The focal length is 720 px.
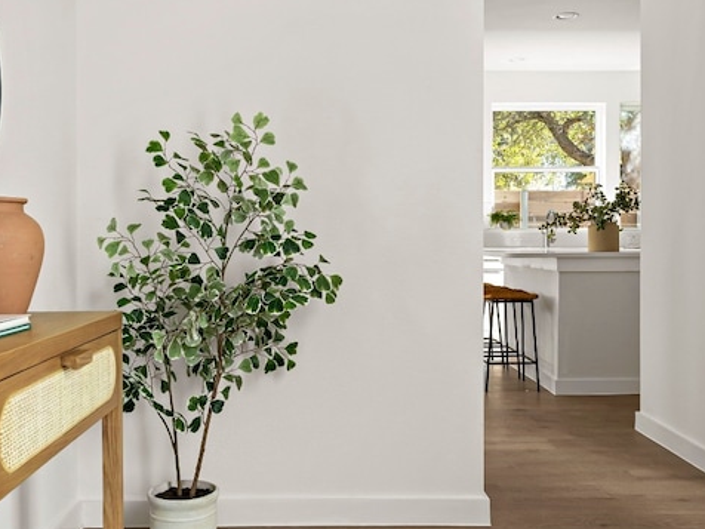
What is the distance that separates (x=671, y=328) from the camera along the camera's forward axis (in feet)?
11.5

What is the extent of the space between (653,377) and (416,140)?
200cm

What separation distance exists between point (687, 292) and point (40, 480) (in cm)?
281

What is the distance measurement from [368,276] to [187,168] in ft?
2.47

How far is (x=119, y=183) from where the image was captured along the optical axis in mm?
2557

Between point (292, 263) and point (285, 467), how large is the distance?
741 mm

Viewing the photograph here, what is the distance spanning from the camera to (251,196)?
259cm

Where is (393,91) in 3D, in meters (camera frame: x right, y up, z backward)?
(0.15, 0.62, -2.58)

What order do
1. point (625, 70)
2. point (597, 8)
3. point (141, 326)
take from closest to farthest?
point (141, 326) < point (597, 8) < point (625, 70)

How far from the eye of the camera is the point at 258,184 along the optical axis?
232cm

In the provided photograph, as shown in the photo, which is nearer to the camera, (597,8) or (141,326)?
(141,326)

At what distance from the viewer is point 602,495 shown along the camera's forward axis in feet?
9.45

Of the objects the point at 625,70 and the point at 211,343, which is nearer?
the point at 211,343

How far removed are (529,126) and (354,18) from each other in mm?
5753

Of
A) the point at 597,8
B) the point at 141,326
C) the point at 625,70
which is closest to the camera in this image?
the point at 141,326

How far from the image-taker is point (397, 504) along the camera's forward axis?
2.60m

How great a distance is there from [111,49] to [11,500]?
1.53 metres

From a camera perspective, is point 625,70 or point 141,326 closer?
point 141,326

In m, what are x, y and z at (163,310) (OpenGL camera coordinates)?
(-0.62, -0.15, -2.32)

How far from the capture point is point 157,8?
2.53 m

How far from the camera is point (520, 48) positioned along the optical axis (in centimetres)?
710

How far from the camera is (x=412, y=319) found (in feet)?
8.58

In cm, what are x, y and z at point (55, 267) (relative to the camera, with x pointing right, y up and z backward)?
(-99, -1, -235)
